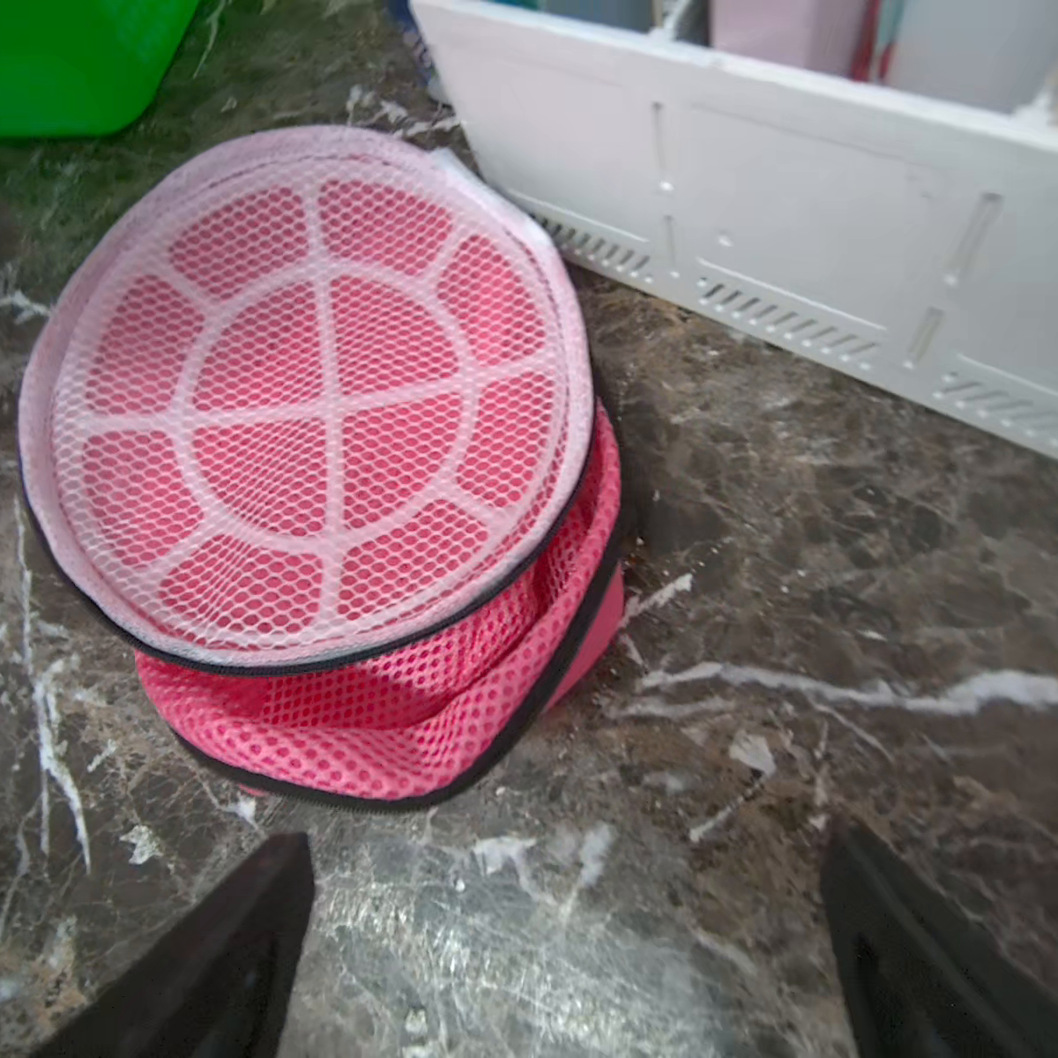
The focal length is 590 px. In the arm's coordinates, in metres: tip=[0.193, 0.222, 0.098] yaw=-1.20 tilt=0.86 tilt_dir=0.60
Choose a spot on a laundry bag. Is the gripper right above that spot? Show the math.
Laundry bag: at (321, 450)
Where the gripper would land: (640, 827)
Error right in the image: about -0.092 m
Error up in the image: about 0.105 m
Image right, in the arm's axes = (cos(yaw), sin(yaw)) = (cos(-1.20), sin(-1.20)) = (0.362, -0.932)
Image up, in the arm's axes = (-sin(yaw), cos(yaw)) = (0.932, 0.362)
Move = error right * image right + error up * image up = -0.092 * (0.362, -0.932) + 0.105 * (0.932, 0.362) = (0.065, 0.124) m
Target = tip + move = (0.193, 0.222) + (0.065, 0.124) = (0.258, 0.346) m
Distance to move = sqrt(0.065^2 + 0.124^2) = 0.140 m
Lined up (within 0.02 m)? 0.140 >= 0.02, so no
